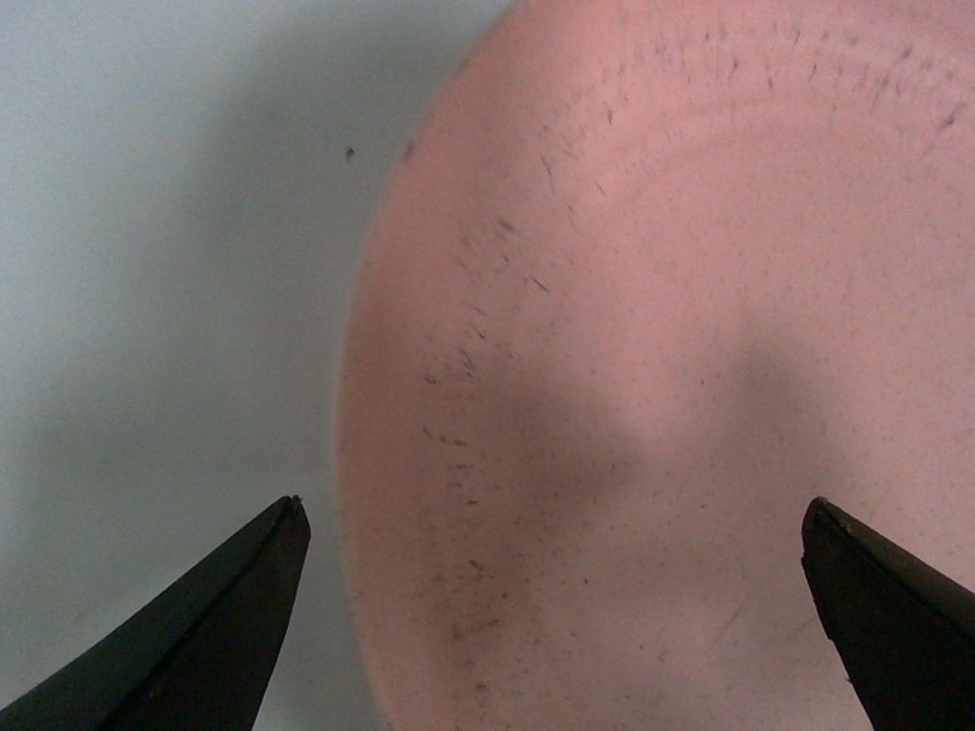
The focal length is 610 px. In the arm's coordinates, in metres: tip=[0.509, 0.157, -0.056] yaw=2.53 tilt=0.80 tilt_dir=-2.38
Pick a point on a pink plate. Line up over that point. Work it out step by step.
Pink plate: at (687, 305)
Going straight down, the gripper lands at: (517, 505)
Error right in the image: about 0.038 m
Error up in the image: about 0.044 m
Image right, in the arm's axes = (cos(yaw), sin(yaw)) = (cos(2.53), sin(2.53)) = (-0.819, 0.574)
Image up, in the arm's axes = (-sin(yaw), cos(yaw)) = (-0.574, -0.819)
Move = error right * image right + error up * image up = 0.038 * (-0.819, 0.574) + 0.044 * (-0.574, -0.819) = (-0.056, -0.014) m
Goal = tip + move = (0.509, 0.157) + (-0.056, -0.014) = (0.453, 0.143) m
Length of the move = sqrt((-0.056)^2 + (-0.014)^2) = 0.058 m
Lined up to begin with (within 0.02 m)? 0.058 >= 0.02, so no
